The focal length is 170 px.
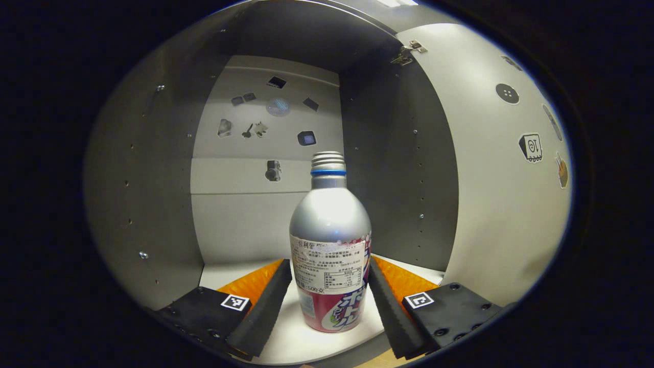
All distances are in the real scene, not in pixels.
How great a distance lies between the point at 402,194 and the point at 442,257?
0.149m

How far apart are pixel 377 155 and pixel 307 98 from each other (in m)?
0.241

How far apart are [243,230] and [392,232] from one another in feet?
0.950

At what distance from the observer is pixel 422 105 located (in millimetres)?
215

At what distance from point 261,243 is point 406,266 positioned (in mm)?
289

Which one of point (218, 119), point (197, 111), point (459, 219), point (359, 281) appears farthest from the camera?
point (218, 119)

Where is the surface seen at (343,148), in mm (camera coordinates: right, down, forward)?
(43, -110, 400)

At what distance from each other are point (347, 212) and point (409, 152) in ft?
0.721

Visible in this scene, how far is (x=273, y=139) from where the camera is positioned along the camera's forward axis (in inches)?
12.30

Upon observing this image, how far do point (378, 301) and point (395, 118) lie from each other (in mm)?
322

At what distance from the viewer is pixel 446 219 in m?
0.196

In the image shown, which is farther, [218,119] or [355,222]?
[218,119]

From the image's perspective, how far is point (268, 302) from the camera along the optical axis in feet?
0.243

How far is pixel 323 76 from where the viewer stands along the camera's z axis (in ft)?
1.275

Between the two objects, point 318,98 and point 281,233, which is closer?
point 281,233

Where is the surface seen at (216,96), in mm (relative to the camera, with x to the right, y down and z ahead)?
(-247, -233, 250)

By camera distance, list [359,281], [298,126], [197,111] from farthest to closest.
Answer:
[298,126]
[197,111]
[359,281]

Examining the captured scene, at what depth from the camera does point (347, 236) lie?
95mm

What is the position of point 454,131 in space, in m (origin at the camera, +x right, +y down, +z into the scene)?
(0.187, -0.093, 0.170)

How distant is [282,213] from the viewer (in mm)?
313

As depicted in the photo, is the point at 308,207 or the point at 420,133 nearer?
the point at 308,207

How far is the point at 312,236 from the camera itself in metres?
0.096

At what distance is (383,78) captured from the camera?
0.273 m
